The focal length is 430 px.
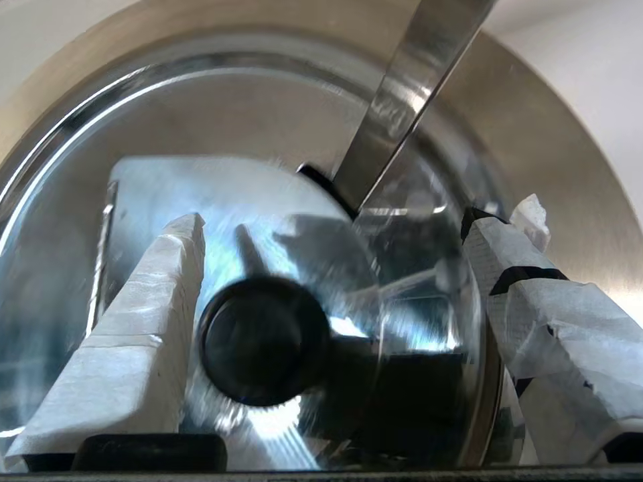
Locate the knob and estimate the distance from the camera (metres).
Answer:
(264, 342), 0.098 metres

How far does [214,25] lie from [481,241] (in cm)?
14.6

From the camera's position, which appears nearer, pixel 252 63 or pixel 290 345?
pixel 290 345

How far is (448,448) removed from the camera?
9.6cm

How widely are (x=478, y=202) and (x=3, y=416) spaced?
205 millimetres

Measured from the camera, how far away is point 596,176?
138 millimetres

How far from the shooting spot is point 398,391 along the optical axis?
100mm

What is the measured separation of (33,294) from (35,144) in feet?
0.294

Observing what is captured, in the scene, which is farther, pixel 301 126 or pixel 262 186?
pixel 301 126

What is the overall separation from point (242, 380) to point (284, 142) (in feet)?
0.326

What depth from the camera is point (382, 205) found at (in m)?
0.110

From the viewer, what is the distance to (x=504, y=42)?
15.3cm

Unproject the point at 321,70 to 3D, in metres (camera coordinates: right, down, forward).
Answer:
(0.000, -0.066, 0.168)

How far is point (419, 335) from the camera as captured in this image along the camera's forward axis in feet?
0.334

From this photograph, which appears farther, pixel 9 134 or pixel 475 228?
pixel 9 134

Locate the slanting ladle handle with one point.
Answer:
(407,101)

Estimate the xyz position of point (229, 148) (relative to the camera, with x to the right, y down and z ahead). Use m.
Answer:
(-0.037, -0.037, 0.172)

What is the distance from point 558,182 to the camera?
138mm

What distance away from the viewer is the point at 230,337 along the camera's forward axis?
9.9 centimetres
